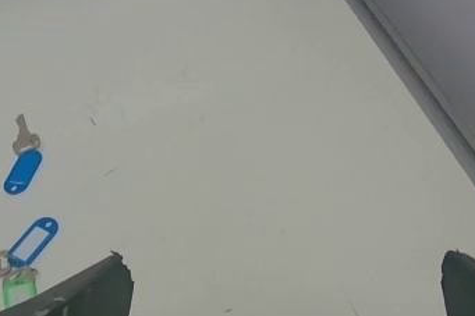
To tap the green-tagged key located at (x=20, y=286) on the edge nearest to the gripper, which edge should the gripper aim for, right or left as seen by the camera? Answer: right
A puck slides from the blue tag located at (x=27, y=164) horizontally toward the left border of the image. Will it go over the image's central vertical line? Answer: no
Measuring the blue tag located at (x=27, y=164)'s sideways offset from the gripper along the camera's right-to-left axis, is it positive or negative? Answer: positive
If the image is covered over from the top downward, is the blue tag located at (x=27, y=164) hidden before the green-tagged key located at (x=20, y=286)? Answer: yes
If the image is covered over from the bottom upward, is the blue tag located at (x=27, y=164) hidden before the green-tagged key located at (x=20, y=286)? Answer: no
